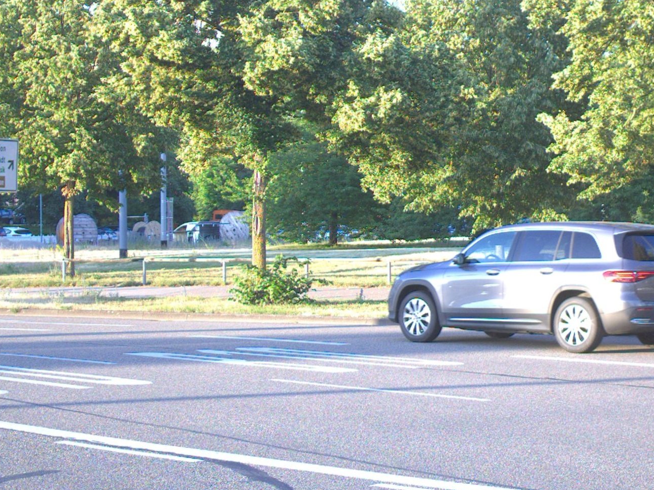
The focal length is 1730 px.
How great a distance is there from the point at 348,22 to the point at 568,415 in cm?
1882

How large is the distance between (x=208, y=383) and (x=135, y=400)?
1.73 m

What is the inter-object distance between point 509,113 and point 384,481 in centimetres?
3057

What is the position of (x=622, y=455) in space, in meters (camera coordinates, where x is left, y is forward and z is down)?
(-2.00, 11.68, 1.42)

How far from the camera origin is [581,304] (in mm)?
21787

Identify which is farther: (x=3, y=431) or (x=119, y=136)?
(x=119, y=136)

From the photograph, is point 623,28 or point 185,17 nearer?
point 623,28

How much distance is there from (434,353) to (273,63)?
11.2 metres

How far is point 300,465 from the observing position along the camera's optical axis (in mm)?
11107

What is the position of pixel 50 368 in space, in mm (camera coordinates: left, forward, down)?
(2994, 18863, 1332)

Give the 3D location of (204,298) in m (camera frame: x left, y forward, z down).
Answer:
(2.55, 36.18, 1.11)

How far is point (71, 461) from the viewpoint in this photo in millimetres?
11273

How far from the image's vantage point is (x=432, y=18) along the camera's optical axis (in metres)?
39.0

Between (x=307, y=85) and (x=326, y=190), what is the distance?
4573cm

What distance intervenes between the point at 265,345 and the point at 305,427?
32.2 ft

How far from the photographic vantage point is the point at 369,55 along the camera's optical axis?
32.4m

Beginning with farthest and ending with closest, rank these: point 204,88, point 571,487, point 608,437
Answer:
1. point 204,88
2. point 608,437
3. point 571,487

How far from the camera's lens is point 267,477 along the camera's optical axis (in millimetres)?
10527

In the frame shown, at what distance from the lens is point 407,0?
111 ft

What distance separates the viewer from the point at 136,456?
11.5 m

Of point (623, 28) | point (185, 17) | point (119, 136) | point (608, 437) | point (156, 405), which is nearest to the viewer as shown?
point (608, 437)

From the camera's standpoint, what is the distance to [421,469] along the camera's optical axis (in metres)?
11.1

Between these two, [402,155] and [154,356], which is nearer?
[154,356]
